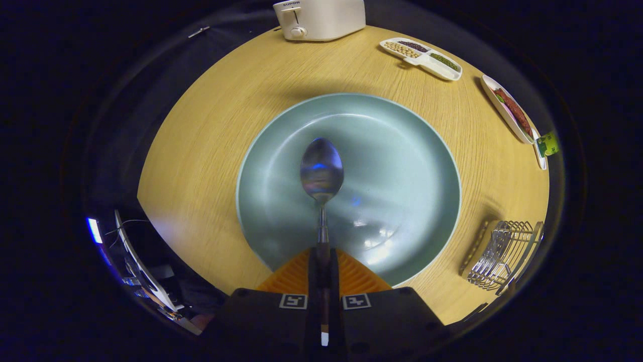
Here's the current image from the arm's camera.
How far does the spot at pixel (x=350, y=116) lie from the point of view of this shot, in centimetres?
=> 14.6 cm
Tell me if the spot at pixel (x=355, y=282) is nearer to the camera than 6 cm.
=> no
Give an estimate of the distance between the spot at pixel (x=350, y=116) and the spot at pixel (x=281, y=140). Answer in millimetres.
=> 72 mm
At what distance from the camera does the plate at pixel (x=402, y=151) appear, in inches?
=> 5.6 in
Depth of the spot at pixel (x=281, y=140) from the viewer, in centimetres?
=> 14.5 cm
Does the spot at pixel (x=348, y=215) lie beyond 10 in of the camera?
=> no
